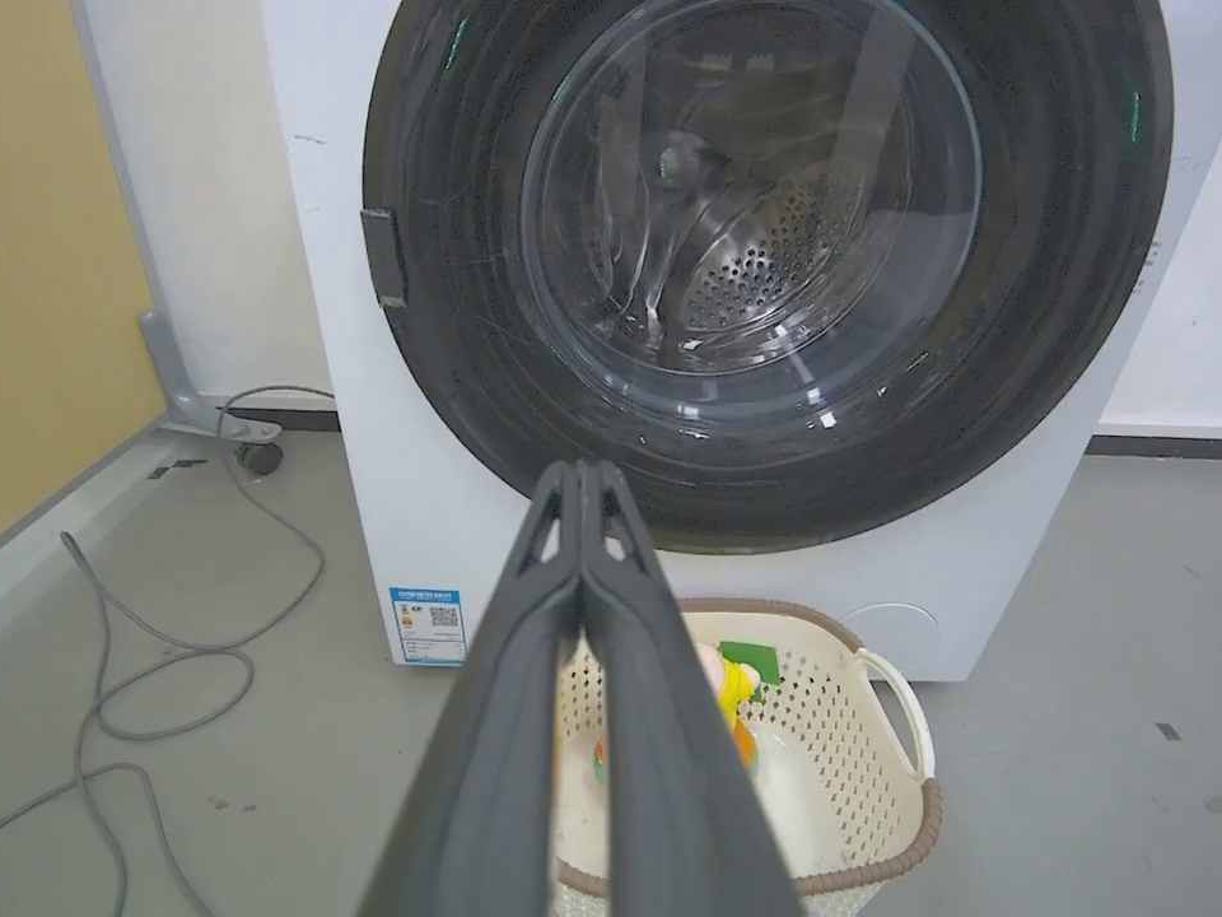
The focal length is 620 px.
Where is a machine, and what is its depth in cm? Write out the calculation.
Pixel: (740, 243)
Opposite edges: (325, 340), (1133, 340)
Size in the image = 1133 - 325 = 808 px
Real size ≈ 60.5 cm
Distance from the camera = focal length * real size / size in the image = 620 * 60.5 / 808 = 46.4 cm
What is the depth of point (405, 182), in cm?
38.6
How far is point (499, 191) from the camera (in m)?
0.42
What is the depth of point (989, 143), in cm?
38.8
